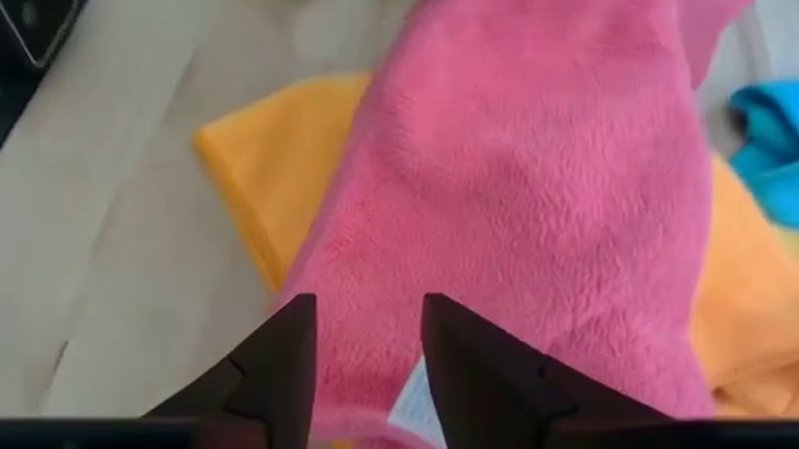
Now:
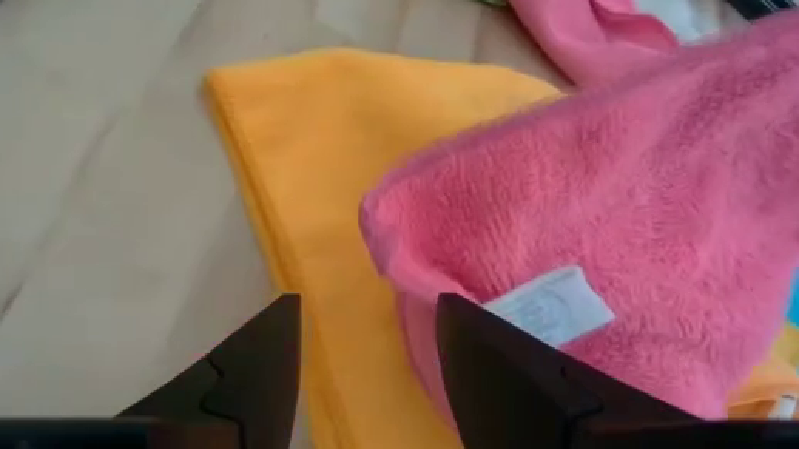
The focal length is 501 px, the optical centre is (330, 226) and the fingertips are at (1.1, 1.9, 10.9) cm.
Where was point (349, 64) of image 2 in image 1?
[320, 92]
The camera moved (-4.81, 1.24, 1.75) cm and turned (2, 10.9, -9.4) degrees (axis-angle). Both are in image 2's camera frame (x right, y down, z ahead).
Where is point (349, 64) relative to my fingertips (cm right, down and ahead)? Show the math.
Match in image 1: (320, 92)
Lens distortion: small
Corrected for the turn = (320, 92) rotated by (-2, -10.9, 9.4) degrees = (245, 101)
Shift in x = 245 - 349 = -104 px
Pixels from centre = 245 - 330 = -85 px
Depth = (focal length * move right - pixels from centre * move ahead) / shift = (501 * (-4.81) - (-85) * 1.75) / (-104) = (-2409.81 - (-148.75)) / (-104) = -2261.06 / (-104) = 21.7 cm
Right of the camera = (x - centre x) * depth / focal length = (349 - 330) * 21.7 / 501 = 0.8 cm
Down from the camera = (y - centre y) * depth / focal length = (64 - 226) * 21.7 / 501 = -7.0 cm
Offset = (right, down, depth) - fingertips = (0.8, -7.0, 21.7) - (1.1, 1.9, 10.9) = (-0.3, -8.9, 10.8) cm
If I closed now, would that point be between the fingertips? no
